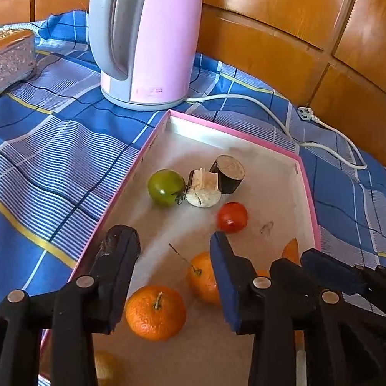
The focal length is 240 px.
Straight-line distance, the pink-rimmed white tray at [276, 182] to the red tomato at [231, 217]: 11cm.
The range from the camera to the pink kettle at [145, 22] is 24cm.
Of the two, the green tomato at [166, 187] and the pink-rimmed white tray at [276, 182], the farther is the pink-rimmed white tray.
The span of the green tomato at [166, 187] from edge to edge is 3cm.
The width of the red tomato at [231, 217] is 3cm.
